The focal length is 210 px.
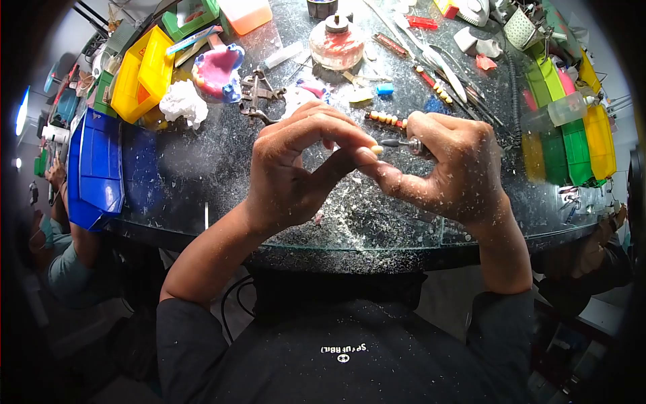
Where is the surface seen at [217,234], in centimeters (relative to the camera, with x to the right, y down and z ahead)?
(-11.0, 3.7, 18.2)

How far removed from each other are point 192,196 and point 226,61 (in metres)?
0.191

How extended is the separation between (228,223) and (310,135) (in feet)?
0.393

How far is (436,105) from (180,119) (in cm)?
39.3

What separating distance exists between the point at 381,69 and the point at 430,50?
0.313 ft

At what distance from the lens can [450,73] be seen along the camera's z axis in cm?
22.8

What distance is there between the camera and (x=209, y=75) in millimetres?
139

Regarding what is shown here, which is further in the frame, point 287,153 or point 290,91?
point 290,91

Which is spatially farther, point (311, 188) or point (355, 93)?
point (355, 93)

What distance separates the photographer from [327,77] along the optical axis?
25.4 centimetres

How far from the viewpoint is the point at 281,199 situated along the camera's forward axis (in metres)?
0.144

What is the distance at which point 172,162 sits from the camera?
254mm

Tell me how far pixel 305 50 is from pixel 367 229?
27.3cm

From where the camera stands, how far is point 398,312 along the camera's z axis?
0.260 meters

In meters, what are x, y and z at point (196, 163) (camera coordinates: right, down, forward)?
(-0.191, -0.049, 0.252)

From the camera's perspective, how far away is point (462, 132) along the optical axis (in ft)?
0.384

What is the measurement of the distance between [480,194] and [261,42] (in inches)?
14.03

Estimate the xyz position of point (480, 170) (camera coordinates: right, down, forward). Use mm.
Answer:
(109, -19, 119)

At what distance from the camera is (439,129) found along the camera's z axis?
0.123 meters

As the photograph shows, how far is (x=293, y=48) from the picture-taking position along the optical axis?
250 mm
